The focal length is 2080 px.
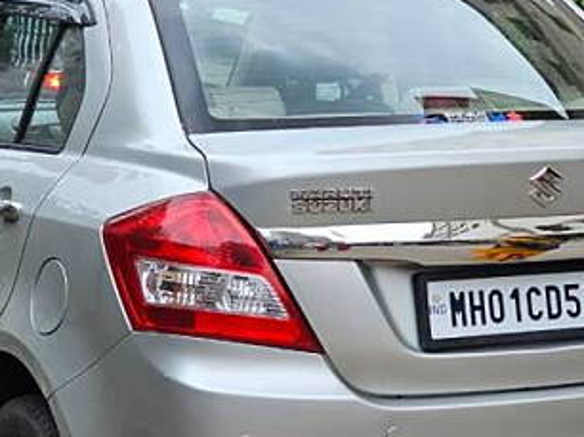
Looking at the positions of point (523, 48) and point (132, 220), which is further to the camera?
point (523, 48)

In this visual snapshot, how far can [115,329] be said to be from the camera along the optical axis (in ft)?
13.7

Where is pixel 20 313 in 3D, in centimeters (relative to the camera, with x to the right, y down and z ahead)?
(-60, 21, 456)

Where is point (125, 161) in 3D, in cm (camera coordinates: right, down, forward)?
(-36, -12, 446)

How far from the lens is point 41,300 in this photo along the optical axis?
448 cm

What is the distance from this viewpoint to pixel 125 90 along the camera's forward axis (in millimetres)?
4615

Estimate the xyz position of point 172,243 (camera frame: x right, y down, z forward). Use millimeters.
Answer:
(-238, 49, 4150)

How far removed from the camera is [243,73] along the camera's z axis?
467 cm

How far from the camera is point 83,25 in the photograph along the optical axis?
4.89 meters

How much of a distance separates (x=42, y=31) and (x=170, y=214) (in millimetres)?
1083

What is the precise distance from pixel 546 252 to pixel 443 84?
61 centimetres

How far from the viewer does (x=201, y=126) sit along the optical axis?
4451 millimetres

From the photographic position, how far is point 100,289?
4.24 metres

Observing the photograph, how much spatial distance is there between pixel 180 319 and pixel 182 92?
65 cm

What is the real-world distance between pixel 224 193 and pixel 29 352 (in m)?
0.62

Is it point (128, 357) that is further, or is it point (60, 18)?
point (60, 18)

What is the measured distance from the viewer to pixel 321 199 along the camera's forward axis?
13.6ft

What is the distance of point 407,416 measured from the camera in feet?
13.6

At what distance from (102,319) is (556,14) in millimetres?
1691

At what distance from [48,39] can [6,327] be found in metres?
0.82

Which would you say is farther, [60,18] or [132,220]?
[60,18]
